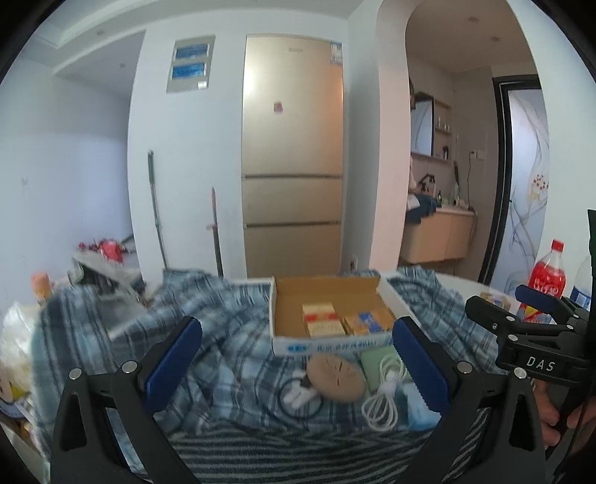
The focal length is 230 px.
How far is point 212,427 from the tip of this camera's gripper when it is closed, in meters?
0.164

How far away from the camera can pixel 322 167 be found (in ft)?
3.609

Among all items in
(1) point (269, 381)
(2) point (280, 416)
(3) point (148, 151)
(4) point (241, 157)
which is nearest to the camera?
(2) point (280, 416)

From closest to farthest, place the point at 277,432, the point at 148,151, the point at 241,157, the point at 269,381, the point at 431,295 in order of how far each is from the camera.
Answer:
the point at 277,432 < the point at 269,381 < the point at 431,295 < the point at 241,157 < the point at 148,151

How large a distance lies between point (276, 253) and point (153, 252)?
1083 mm

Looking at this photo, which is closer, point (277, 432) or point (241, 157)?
point (277, 432)

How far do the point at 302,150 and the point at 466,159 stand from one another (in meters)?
1.730

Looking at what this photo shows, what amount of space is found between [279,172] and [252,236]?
0.352 meters

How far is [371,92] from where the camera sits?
3.789 feet

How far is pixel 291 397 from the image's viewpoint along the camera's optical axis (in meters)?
0.231

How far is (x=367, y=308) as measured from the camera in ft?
1.436

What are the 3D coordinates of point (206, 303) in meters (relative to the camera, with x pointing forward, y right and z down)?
(0.402, -0.172, 0.099)

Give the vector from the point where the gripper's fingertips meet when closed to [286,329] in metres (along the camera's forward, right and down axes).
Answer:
(0.244, -0.020, 0.099)

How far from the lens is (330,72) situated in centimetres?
92.4

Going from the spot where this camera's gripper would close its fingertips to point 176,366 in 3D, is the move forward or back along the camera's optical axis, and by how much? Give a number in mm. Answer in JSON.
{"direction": "back", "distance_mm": 56}

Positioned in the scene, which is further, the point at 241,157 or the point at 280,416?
the point at 241,157

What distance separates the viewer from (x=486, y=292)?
473 mm

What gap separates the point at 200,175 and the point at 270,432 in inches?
62.86

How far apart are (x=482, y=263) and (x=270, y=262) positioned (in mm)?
1862

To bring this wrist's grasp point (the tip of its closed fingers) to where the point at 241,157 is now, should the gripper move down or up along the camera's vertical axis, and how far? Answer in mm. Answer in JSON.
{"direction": "up", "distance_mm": 486}

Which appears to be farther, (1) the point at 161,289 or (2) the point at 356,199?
(2) the point at 356,199

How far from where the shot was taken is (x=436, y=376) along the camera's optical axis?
0.062m

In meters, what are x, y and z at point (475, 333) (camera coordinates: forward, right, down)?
(0.306, 0.324, 0.150)

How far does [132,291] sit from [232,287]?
22.4cm

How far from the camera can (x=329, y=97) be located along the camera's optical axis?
97.7 cm

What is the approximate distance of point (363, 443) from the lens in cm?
15.5

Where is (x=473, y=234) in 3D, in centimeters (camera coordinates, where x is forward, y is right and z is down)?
(154.5, 150.9, -14.6)
